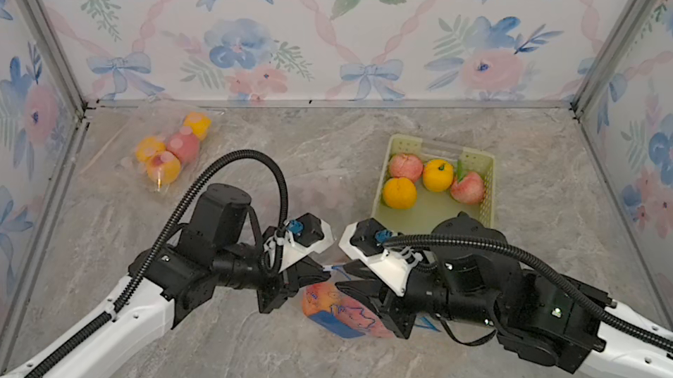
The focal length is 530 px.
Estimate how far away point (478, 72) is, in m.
1.197
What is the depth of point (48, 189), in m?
1.139
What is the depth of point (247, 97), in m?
1.253
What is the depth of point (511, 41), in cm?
113.4
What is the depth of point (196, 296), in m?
0.583
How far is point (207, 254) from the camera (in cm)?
61.7
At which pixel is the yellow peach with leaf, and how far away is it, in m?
(437, 175), 1.040 m
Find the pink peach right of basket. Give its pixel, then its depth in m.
(469, 190), 1.007 m
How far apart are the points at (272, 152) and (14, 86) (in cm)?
52.1
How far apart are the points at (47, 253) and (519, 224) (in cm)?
90.8
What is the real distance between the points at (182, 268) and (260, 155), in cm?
16.0
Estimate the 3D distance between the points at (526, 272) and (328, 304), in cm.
32.6
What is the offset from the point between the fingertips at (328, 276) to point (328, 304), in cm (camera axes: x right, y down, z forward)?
0.2, 5.2, 4.5
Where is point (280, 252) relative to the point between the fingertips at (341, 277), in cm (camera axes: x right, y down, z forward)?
-7.7, -4.0, -4.0
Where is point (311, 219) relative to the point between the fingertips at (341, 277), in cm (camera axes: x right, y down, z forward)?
-3.9, -7.9, -3.7
